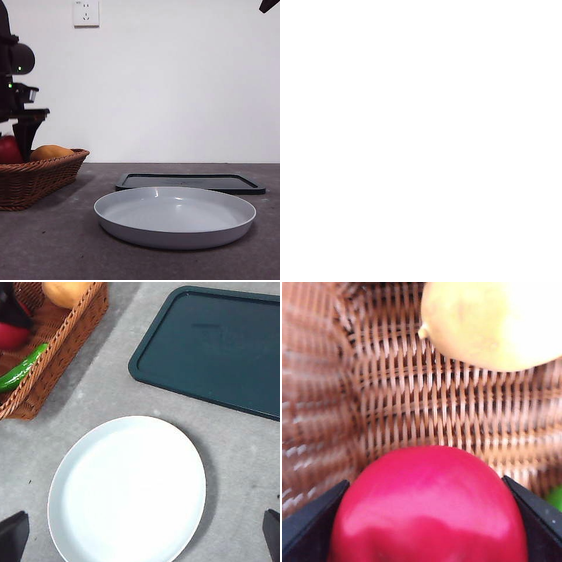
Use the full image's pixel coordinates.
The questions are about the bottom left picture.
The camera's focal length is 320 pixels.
Seen from the wrist camera, the green pepper at pixel (x=1, y=380) is offset from the fingertips by 8.1 inches left.
